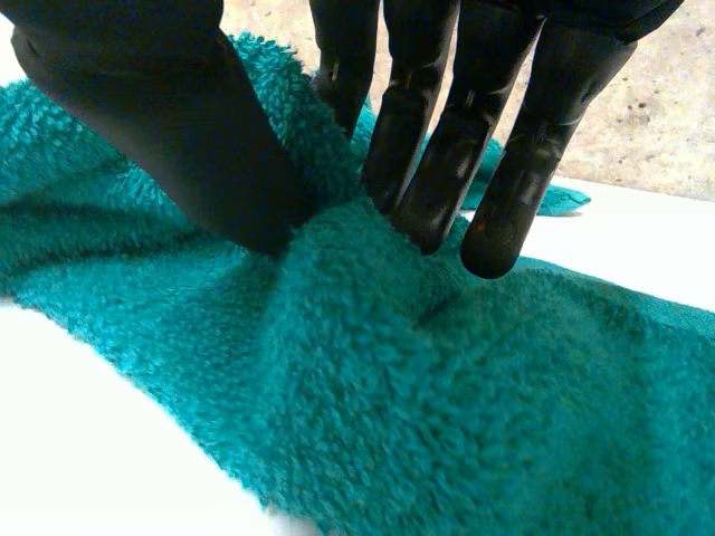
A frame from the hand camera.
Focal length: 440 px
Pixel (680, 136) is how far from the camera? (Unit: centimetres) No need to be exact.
Estimated at 40 centimetres.
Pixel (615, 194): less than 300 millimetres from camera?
No.
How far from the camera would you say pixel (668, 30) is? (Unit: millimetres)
Approximately 383 millimetres.
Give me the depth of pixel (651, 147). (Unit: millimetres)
Pixel (651, 147) sits about 414 millimetres away.
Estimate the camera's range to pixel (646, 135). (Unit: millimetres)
Close to 414 millimetres.
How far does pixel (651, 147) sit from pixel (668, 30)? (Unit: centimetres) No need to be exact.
10 centimetres
